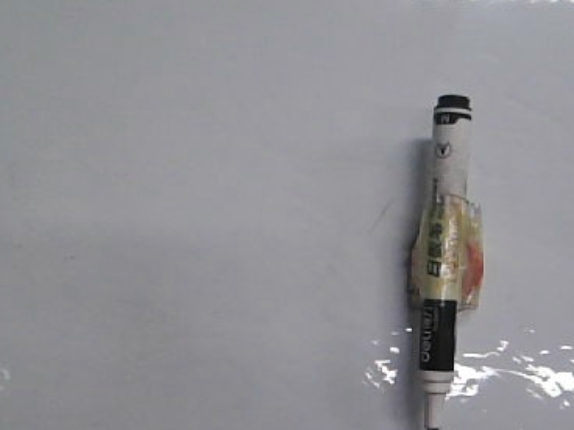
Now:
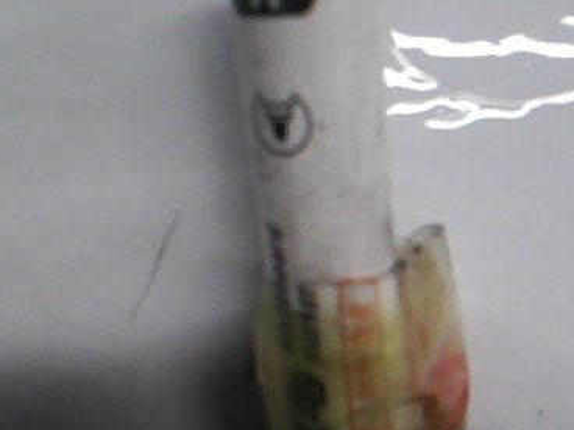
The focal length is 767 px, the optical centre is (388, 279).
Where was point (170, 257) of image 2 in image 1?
[387, 214]
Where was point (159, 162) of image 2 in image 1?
[391, 182]
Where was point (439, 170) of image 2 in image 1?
[481, 199]
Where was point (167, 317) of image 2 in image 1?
[381, 234]
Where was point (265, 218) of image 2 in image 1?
[432, 177]
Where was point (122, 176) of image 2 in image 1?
[379, 184]
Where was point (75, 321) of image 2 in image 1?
[351, 230]
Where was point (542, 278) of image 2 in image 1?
[514, 244]
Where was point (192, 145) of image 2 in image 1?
[402, 178]
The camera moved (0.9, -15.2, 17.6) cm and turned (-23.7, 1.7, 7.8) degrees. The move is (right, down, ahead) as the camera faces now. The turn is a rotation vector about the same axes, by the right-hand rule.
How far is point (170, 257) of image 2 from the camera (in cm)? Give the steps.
Match in image 1: (387, 214)
Lens distortion: small
With the camera's turn undone = (387, 214) rotated by (23.7, -1.7, -7.8) degrees = (328, -135)
Disparity in y = -135 - 257 = -392 px
Pixels from centre = -135 - 279 = -414 px
Depth = (focal length × move down - pixels from centre × move ahead) / disparity = (767 × (-15.2) - (-414) × 17.6) / (-392) = (-11658.4 - (-7286.4)) / (-392) = -4372 / (-392) = 11.2 cm
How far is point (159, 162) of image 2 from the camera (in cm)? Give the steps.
Match in image 1: (391, 182)
Lens distortion: small
With the camera's turn undone = (391, 182) rotated by (23.7, -1.7, -7.8) degrees = (327, -177)
Disparity in y = -177 - 162 = -339 px
Pixels from centre = -177 - 279 = -456 px
Depth = (focal length × move down - pixels from centre × move ahead) / disparity = (767 × (-15.2) - (-456) × 17.6) / (-339) = (-11658.4 - (-8025.6)) / (-339) = -3632.8 / (-339) = 10.7 cm
